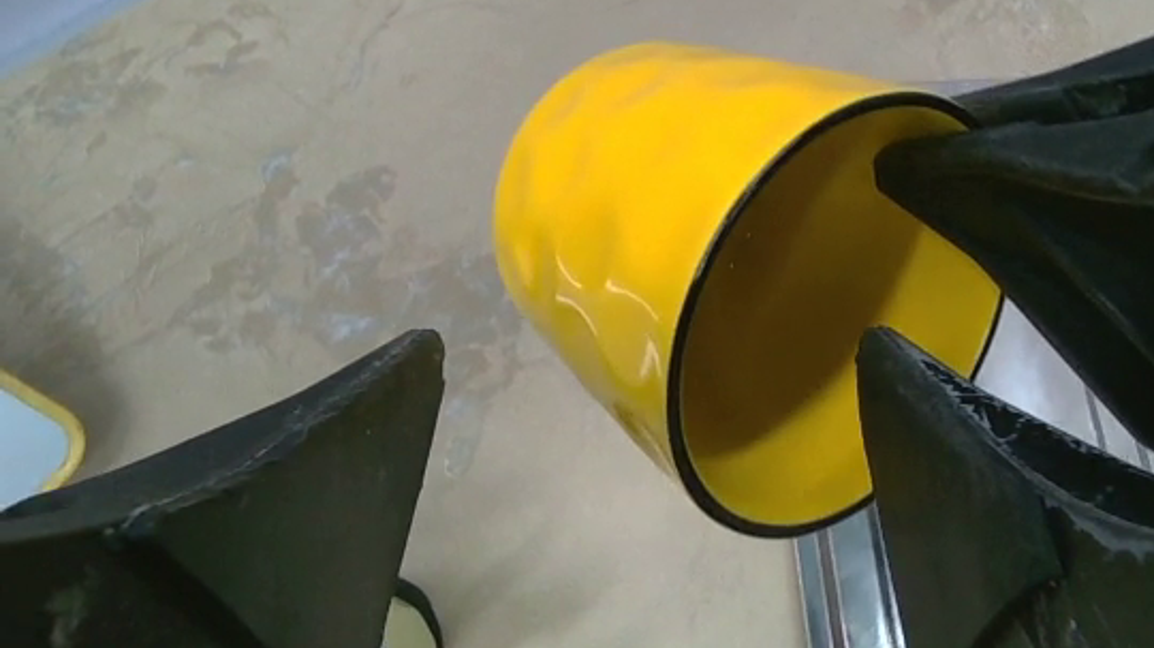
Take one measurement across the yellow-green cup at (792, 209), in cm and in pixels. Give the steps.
Physical span ≈ 7.8 cm
Opposite edges: (601, 401), (911, 91)
Span in pixels = √((911 - 601)² + (401 - 91)²) = 438 px
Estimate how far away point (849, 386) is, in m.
0.189
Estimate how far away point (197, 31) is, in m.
0.477
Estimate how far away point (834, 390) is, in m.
0.190
